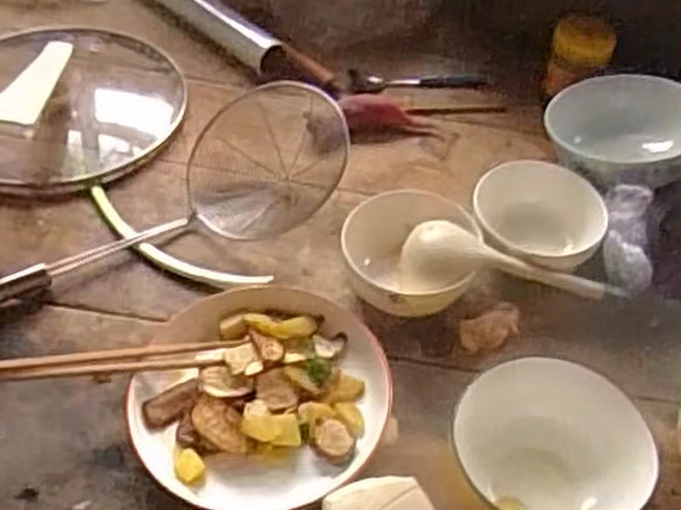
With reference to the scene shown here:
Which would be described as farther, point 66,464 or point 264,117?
point 264,117

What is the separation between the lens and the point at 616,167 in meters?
0.847

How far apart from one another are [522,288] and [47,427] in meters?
0.460

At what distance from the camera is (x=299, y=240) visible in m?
0.860

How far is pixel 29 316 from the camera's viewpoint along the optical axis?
78.9 cm

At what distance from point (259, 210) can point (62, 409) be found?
276mm

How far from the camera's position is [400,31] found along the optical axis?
1112mm

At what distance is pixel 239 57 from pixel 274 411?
1.763 ft

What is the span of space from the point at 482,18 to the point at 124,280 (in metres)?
0.573

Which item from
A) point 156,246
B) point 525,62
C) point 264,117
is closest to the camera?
point 156,246

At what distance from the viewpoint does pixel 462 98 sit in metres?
1.056

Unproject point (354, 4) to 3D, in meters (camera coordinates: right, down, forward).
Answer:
(0.019, -0.330, 1.107)

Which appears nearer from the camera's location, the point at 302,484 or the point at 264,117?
the point at 302,484

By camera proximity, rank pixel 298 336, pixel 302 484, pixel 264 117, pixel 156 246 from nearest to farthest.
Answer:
pixel 302 484, pixel 298 336, pixel 156 246, pixel 264 117

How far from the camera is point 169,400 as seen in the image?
0.716m

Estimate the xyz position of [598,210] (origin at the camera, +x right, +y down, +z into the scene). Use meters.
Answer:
(0.269, -0.047, 0.859)

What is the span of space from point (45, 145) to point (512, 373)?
586 millimetres

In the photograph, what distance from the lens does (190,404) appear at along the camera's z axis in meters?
0.712

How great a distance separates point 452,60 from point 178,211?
1.440ft

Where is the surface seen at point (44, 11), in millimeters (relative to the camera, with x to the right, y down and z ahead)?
(-384, -319, 1134)

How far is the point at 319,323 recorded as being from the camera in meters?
0.771

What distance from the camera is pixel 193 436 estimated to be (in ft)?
2.296

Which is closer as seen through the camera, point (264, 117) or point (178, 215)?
point (178, 215)
